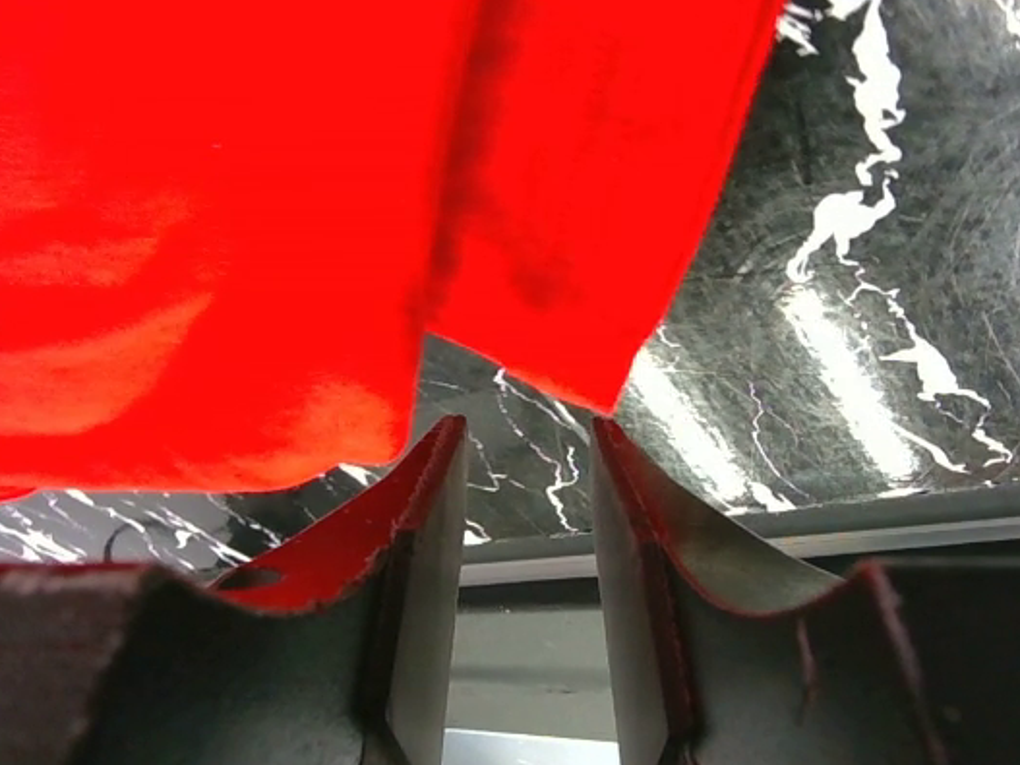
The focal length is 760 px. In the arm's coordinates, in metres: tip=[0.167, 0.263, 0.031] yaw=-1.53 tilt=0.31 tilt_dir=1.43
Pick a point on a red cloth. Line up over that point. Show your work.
Red cloth: at (254, 128)
Where the gripper would land: (546, 389)
Error right in the image ~ -0.049 m
Error up in the image ~ 0.055 m
Image right, in the arm's axes = (cos(yaw), sin(yaw)) = (cos(-1.53), sin(-1.53)) = (0.041, -0.999)
Image up, in the arm's axes = (-sin(yaw), cos(yaw)) = (0.999, 0.041)
Move = error right * image right + error up * image up = -0.049 * (0.041, -0.999) + 0.055 * (0.999, 0.041) = (0.053, 0.051) m
Goal = tip + move = (0.167, 0.263) + (0.053, 0.051) = (0.220, 0.314) m
Distance to move = sqrt(0.053**2 + 0.051**2) = 0.074 m
Already lined up (within 0.02 m)? 0.074 >= 0.02, so no
